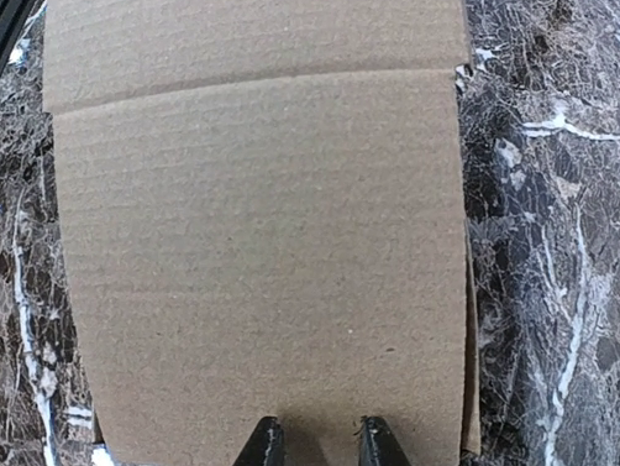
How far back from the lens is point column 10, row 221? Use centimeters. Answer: 20.2 centimetres
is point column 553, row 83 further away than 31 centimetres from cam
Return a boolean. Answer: False
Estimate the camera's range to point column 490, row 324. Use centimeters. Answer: 17.1 centimetres
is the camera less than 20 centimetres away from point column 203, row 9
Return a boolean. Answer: True
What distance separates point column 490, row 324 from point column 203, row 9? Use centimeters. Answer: 16.2 centimetres
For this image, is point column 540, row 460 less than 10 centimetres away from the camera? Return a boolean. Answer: False
